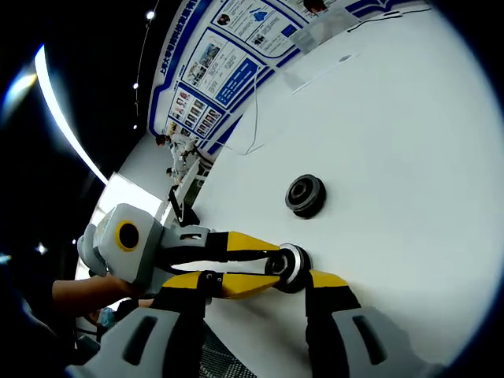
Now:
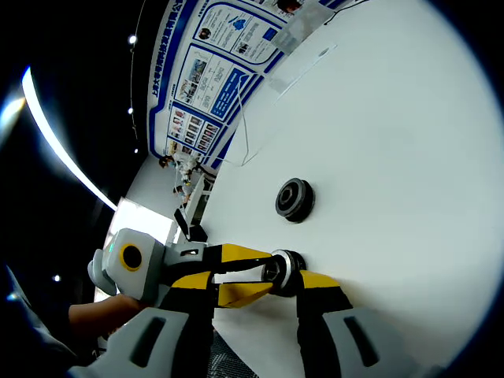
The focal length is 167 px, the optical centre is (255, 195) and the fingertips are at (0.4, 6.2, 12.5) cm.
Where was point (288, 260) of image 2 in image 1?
[297, 255]
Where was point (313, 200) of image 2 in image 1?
[324, 198]
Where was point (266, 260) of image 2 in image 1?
[274, 253]
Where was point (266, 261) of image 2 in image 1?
[273, 254]
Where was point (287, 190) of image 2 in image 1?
[300, 185]
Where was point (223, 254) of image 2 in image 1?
[229, 242]
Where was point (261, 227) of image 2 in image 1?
[266, 218]
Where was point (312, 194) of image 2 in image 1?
[324, 193]
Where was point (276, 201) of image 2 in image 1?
[287, 194]
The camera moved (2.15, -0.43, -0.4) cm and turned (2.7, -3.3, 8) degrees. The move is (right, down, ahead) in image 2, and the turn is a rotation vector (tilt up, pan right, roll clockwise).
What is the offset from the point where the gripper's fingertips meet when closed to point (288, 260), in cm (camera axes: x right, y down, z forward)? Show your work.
Match in image 1: (297, 255)
Lens distortion: small
With the camera's turn undone = (297, 255) rotated by (-2.7, 3.3, -8) degrees = (317, 258)
Disparity in x = 317 - 288 = 29 px
Pixels from centre = 317 - 255 = 62 px
Depth = (focal length · move right - pixels from centre · move ahead) / disparity = (167 · 2.15 - 62 · (-0.4)) / 29 = (359.05 - (-24.8)) / 29 = 383.85 / 29 = 13.2 cm
Right of the camera ≈ 2.8 cm
Down from the camera ≈ 5.6 cm
Offset = (right, down, depth) - fingertips = (2.8, 5.6, 13.2) - (0.4, 6.2, 12.5) = (2.4, -0.6, 0.7) cm
Would closing now pinch that exact spot? maybe
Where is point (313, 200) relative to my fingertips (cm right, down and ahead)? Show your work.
Match in image 1: (324, 198)
Lens distortion: too large to triangulate
Depth ≈ 15.5 cm
Right of the camera ≈ 5.6 cm
Down from the camera ≈ 0.5 cm
Offset = (right, down, depth) - fingertips = (5.6, 0.5, 15.5) - (0.4, 6.2, 12.5) = (5.2, -5.7, 3.0) cm
Would closing now pinch that exact spot? no
